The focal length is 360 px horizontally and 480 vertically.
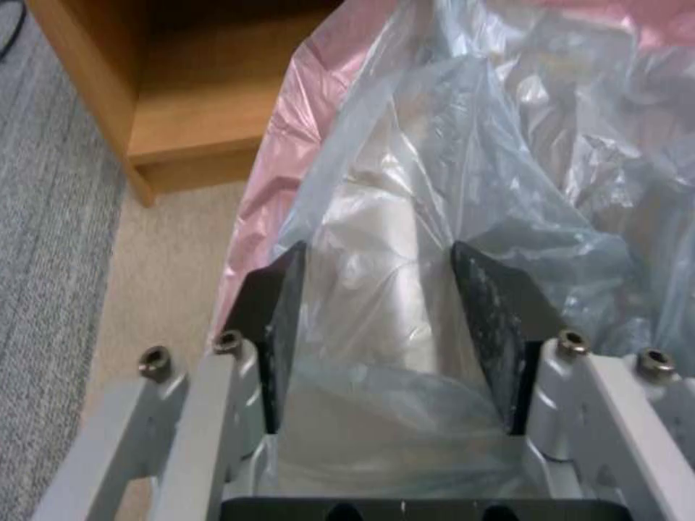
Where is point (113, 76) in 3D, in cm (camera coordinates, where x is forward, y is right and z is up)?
(40.9, -27.3, 16.1)

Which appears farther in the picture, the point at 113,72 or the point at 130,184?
the point at 130,184

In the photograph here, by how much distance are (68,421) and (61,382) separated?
0.038m

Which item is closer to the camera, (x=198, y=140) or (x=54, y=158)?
(x=198, y=140)

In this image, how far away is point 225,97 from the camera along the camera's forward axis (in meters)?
0.464

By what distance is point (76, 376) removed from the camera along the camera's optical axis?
0.384m

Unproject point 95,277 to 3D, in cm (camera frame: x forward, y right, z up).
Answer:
(43.5, -31.3, -1.6)

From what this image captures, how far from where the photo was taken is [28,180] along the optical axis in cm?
49.9

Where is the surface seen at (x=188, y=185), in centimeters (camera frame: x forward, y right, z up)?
(48.3, -21.7, 7.7)

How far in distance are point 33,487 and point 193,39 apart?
17.76 inches

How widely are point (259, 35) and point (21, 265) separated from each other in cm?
38.6

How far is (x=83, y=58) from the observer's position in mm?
356

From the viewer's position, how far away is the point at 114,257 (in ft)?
1.465

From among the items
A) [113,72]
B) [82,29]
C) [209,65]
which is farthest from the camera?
[209,65]

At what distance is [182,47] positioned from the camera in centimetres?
50.8

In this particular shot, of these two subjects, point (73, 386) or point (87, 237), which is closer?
point (73, 386)

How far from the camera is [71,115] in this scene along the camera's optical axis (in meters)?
0.557

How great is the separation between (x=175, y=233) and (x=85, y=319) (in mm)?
124

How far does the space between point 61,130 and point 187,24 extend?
0.768ft

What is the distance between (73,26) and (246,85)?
186mm

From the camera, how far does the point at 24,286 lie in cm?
42.8

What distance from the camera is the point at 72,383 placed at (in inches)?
15.00

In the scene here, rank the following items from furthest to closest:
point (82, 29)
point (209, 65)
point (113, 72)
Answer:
point (209, 65)
point (113, 72)
point (82, 29)
